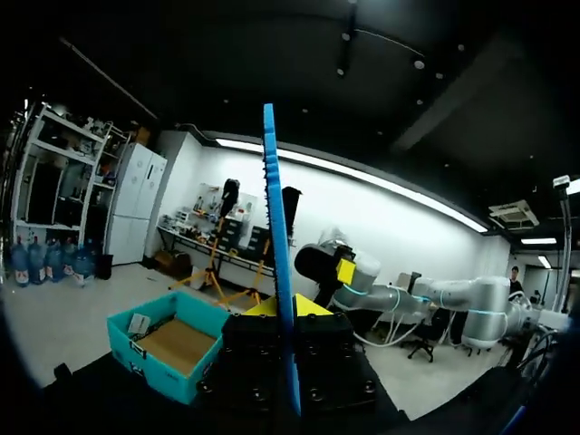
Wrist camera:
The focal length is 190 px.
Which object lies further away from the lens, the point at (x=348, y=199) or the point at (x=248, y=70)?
The point at (x=348, y=199), I'd say.

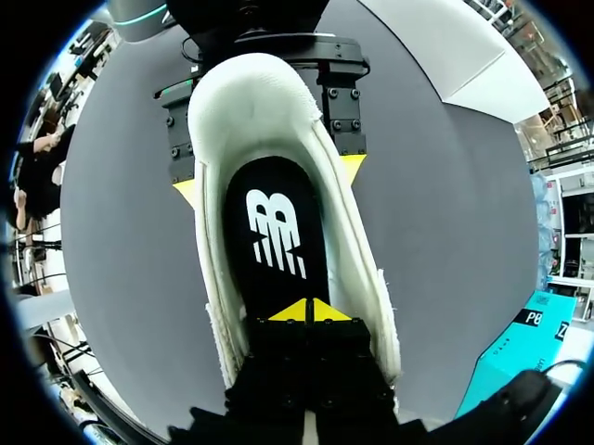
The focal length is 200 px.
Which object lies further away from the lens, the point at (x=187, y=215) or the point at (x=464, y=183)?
The point at (x=464, y=183), I'd say.

